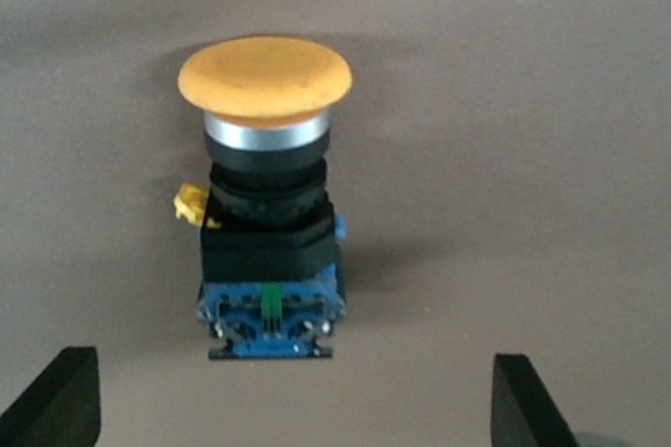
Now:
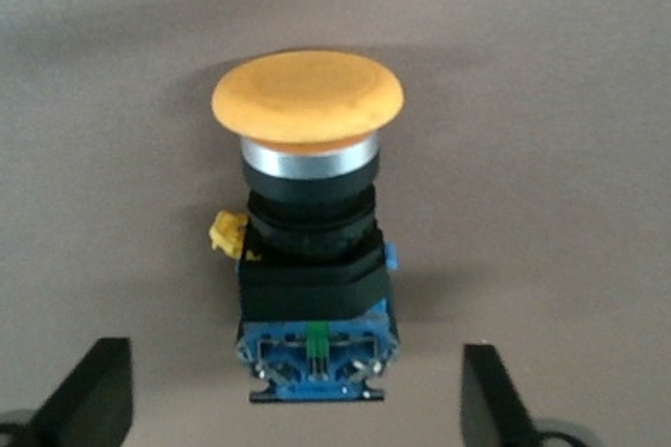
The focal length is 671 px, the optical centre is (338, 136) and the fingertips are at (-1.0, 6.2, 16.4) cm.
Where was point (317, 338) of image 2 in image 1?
[271, 299]
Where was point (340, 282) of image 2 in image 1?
[293, 246]
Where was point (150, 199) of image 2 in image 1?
[119, 172]
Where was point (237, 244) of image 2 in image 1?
[199, 212]
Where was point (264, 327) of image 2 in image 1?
[223, 287]
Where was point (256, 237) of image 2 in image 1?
[216, 206]
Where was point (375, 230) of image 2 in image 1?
[325, 201]
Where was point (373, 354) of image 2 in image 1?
[322, 315]
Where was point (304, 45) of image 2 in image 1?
[264, 32]
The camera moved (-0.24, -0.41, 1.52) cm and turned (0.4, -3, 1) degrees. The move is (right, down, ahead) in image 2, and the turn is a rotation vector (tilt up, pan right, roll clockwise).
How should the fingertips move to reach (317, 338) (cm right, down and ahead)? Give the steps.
Match in image 1: (271, 299)
Lens distortion: small
Without the rotation = (271, 299) rotated by (-0.4, 3, -1) degrees = (309, 304)
Shift in y = 304 - 338 = -34 px
Pixels from centre = 304 - 136 = 168 px
Depth = (focal length * move down - pixels from centre * move ahead) / shift = (671 * (-0.41) - 168 * 1.52) / (-34) = (-275.11 - 255.36) / (-34) = -530.47 / (-34) = 15.6 cm
Right of the camera = (x - centre x) * depth / focal length = (317 - 338) * 15.6 / 671 = -0.5 cm
Down from the camera = (y - centre y) * depth / focal length = (338 - 136) * 15.6 / 671 = 4.7 cm
From the fingertips = (right, down, depth) - fingertips = (-0.5, 4.7, 15.6) - (-1.0, 6.2, 16.4) = (0.5, -1.5, -0.8) cm
Between the fingers? maybe
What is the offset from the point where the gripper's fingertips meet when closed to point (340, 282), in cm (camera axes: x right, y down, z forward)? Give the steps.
Match in image 1: (293, 246)
Lens distortion: small
Without the rotation = (293, 246) rotated by (-0.4, 3, -1) degrees = (330, 251)
Shift in y = 251 - 282 = -31 px
Pixels from centre = 251 - 136 = 115 px
Depth = (focal length * move down - pixels from centre * move ahead) / shift = (671 * (-0.41) - 115 * 1.52) / (-31) = (-275.11 - 174.8) / (-31) = -449.91 / (-31) = 14.5 cm
Right of the camera = (x - centre x) * depth / focal length = (340 - 338) * 14.5 / 671 = 0.0 cm
Down from the camera = (y - centre y) * depth / focal length = (282 - 136) * 14.5 / 671 = 3.2 cm
From the fingertips = (right, down, depth) - fingertips = (0.0, 3.2, 14.5) - (-1.0, 6.2, 16.4) = (1.0, -3.0, -1.9) cm
Between the fingers? no
